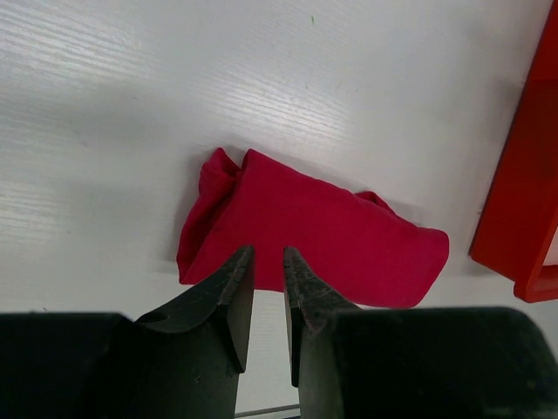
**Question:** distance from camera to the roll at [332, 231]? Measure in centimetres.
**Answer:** Roughly 25.1 centimeters from the viewpoint.

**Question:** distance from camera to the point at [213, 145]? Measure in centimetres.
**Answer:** Roughly 23.3 centimeters from the viewpoint.

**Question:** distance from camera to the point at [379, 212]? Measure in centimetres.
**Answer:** Roughly 27.0 centimeters from the viewpoint.

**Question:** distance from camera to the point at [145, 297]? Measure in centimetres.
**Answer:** Roughly 24.6 centimeters from the viewpoint.

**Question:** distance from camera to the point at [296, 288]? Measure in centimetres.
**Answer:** Roughly 9.4 centimeters from the viewpoint.

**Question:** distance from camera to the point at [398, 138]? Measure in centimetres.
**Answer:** Roughly 30.2 centimeters from the viewpoint.

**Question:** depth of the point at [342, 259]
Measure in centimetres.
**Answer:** It's 26.2 centimeters away.

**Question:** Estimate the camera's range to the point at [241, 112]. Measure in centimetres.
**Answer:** Roughly 23.5 centimeters.

